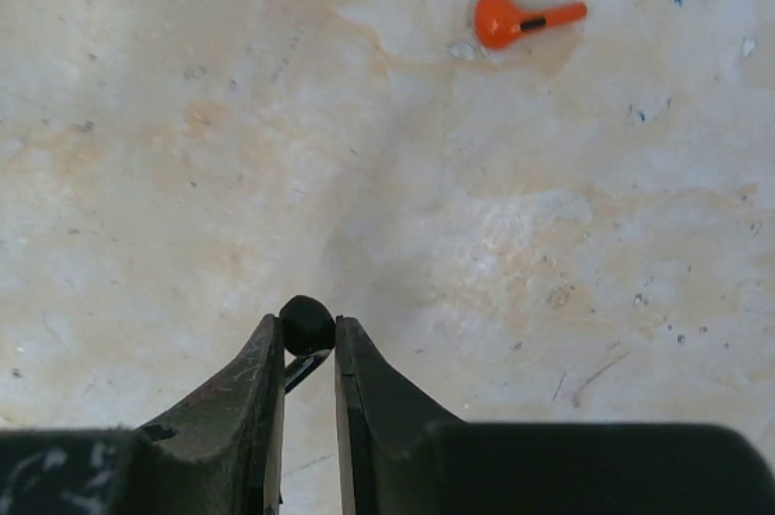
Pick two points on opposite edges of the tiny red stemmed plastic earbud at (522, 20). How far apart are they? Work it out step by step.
Actual span ~ 3.0 cm
Edges: (474, 20), (577, 20)
Span in the image = 577 - 474 = 103 px
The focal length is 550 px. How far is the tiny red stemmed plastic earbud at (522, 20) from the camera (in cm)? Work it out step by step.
Depth = focal length * actual span / span in the image = 550 * 3.0 / 103 = 16.0 cm
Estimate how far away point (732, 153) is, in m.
0.169
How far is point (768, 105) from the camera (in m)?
0.165
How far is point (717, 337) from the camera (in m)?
0.183
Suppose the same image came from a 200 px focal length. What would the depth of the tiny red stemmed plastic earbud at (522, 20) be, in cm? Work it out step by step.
Depth = focal length * actual span / span in the image = 200 * 3.0 / 103 = 5.8 cm
